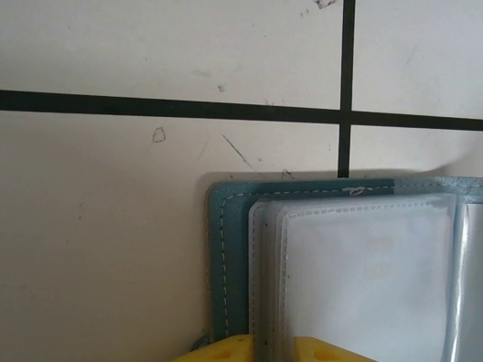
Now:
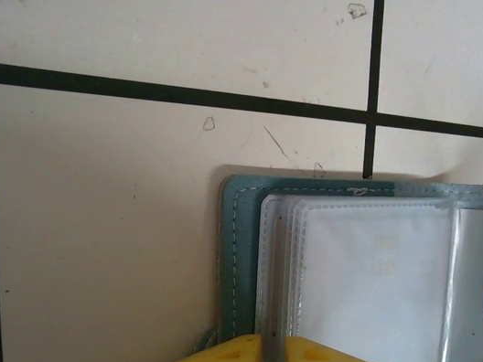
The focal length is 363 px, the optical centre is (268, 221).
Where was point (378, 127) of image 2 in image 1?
[353, 126]
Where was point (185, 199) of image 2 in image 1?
[136, 217]
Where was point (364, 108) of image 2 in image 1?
[336, 106]
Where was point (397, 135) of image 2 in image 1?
[376, 134]
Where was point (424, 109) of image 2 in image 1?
[407, 103]
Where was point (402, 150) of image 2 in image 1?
[382, 149]
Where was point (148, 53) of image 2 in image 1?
[84, 62]
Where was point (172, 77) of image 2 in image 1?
[113, 87]
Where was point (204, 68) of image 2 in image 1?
[149, 74]
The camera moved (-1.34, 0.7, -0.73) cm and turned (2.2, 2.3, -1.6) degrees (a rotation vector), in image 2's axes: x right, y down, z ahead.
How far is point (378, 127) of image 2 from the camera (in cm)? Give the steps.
Same point in image 1: (353, 126)
Lens distortion: small
With the camera's turn undone = (353, 126) rotated by (-2.2, -2.3, 1.6) degrees = (339, 144)
Parallax in x = 339 − 378 = -39 px
Pixels from centre = 339 − 268 = 71 px
Depth = (focal length × move right − pixels from centre × move ahead) / parallax = (363 × (-1.34) − 71 × (-0.73)) / (-39) = (-486.42 − (-51.83)) / (-39) = -434.59 / (-39) = 11.1 cm
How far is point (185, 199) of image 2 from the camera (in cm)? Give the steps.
Same point in image 1: (136, 217)
Lens distortion: small
With the camera's turn undone = (136, 217) rotated by (-2.2, -2.3, 1.6) degrees = (119, 227)
Parallax in x = 119 − 185 = -66 px
Pixels from centre = 119 − 268 = -149 px
Depth = (focal length × move right − pixels from centre × move ahead) / parallax = (363 × (-1.34) − (-149) × (-0.73)) / (-66) = (-486.42 − 108.77) / (-66) = -595.19 / (-66) = 9.0 cm
